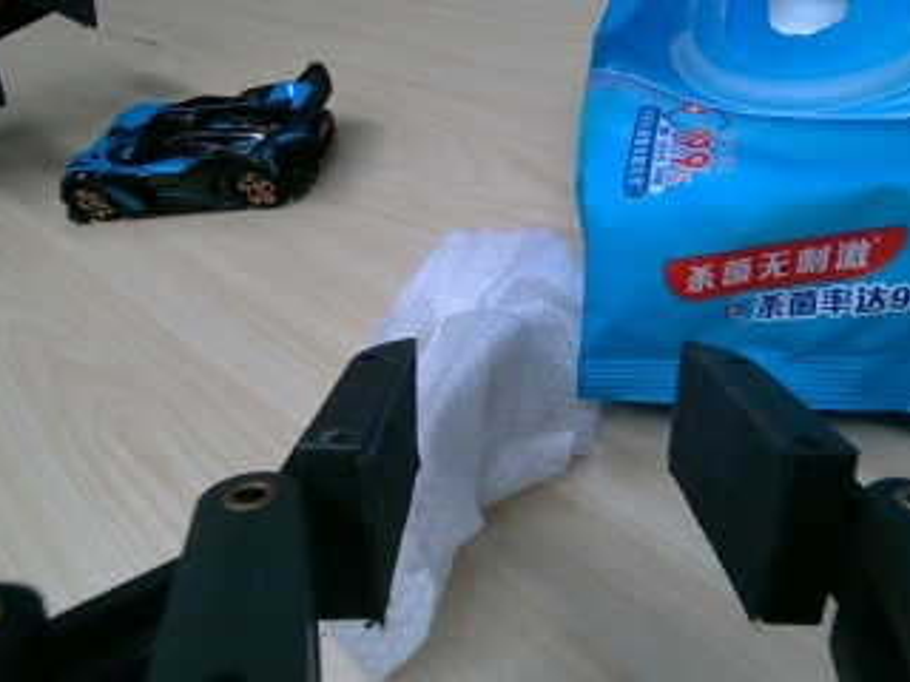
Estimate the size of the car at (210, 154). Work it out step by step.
True size ≈ 13.2 cm
Endpoints: (62, 190), (333, 125)
Apparent size = √((333 − 62)² + (190 − 125)²) = 279 px
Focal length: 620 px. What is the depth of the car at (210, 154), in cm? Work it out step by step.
Distance = focal length × true size / apparent size = 620 × 13.2 / 279 = 29.3 cm
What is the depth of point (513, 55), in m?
0.330
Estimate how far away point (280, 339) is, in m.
0.226
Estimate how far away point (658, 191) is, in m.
0.147
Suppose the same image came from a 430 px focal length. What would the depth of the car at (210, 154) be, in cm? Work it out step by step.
Distance = focal length × true size / apparent size = 430 × 13.2 / 279 = 20.3 cm
